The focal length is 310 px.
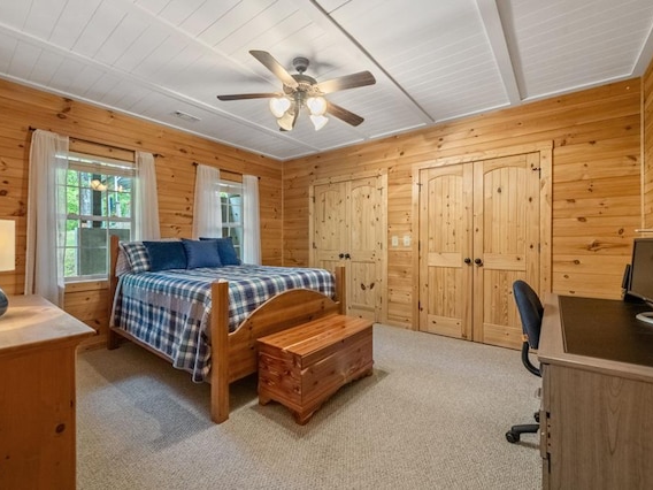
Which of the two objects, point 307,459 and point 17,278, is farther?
point 17,278

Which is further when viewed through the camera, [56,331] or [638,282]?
[638,282]

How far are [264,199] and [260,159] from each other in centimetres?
65

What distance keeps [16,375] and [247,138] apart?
150 inches

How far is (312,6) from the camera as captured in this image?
73.2 inches

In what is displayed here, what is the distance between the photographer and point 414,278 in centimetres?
400

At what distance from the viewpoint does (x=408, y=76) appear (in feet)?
8.99

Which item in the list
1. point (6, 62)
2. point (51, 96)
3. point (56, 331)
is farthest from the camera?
point (51, 96)

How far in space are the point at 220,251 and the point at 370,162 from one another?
238 cm

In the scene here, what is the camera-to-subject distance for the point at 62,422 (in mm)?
1164

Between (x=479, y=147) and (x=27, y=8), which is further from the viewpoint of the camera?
(x=479, y=147)

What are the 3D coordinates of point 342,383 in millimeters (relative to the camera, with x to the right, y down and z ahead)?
(113, 1003, 2254)

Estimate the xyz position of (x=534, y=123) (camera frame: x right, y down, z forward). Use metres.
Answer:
(2.14, -1.25, 3.21)

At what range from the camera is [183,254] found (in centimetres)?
350

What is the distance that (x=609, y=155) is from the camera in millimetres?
2848

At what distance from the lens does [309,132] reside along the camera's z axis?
4.15m

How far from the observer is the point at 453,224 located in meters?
3.69

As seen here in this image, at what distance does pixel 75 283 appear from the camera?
3.19 m

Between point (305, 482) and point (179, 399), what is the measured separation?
1245 millimetres

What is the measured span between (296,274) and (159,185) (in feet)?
7.41

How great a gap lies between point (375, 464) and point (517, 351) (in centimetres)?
238

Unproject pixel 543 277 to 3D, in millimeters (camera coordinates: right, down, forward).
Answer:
(2187, 332, 3142)

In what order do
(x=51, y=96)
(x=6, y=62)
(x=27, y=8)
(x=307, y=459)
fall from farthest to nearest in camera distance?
(x=51, y=96) → (x=6, y=62) → (x=27, y=8) → (x=307, y=459)
